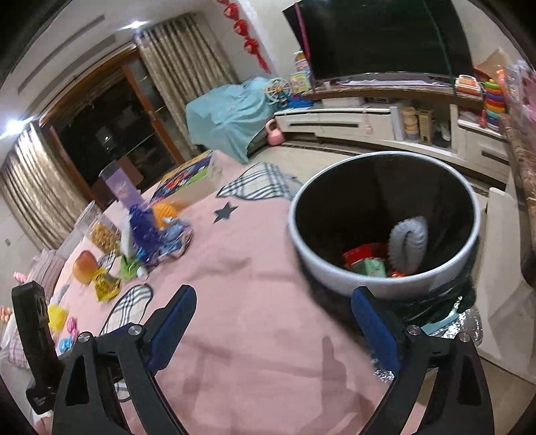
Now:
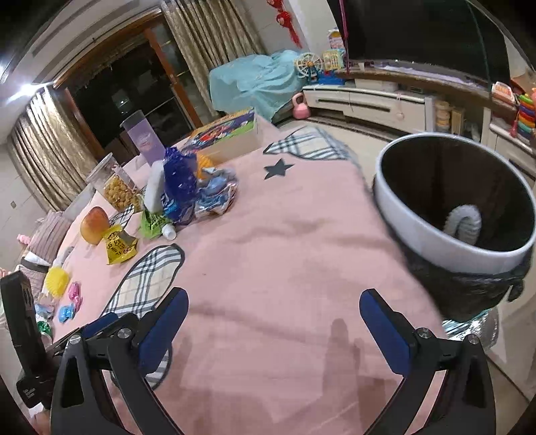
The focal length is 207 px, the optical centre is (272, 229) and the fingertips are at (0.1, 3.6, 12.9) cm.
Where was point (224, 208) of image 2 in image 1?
[181, 251]
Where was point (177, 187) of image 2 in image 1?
[142, 238]
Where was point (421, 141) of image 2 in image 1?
[352, 165]
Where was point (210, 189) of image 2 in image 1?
[169, 236]
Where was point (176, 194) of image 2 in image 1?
[143, 242]
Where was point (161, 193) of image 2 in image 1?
[132, 241]
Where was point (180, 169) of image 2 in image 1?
[142, 223]
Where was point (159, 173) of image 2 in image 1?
[128, 226]
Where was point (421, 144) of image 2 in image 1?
[352, 166]
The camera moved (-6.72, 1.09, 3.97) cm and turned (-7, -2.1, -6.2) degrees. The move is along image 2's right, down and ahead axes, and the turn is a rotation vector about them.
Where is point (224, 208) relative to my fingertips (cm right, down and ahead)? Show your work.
In image 1: (181, 251)
Lens distortion: too large to triangulate
Estimated depth ≈ 25.8 cm
Right of the camera ≈ -6.2 cm
Down from the camera ≈ -2.8 cm
Offset = (right, down, depth) - fingertips = (-6.2, -2.8, 25.8) - (0.1, 3.6, 12.9) = (-6.3, -6.4, 12.9) cm
Would the fingertips close on that exact spot? no
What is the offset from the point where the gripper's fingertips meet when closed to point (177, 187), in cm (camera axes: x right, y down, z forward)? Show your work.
In image 1: (142, 238)
Lens distortion: too large to triangulate
Estimated depth ≈ 23.6 cm
Right of the camera ≈ -11.9 cm
Down from the camera ≈ -5.3 cm
Offset = (right, down, depth) - fingertips = (-11.9, -5.3, 23.6) - (0.1, 3.6, 12.9) = (-12.0, -8.9, 10.7) cm
Would the fingertips close on that exact spot? no
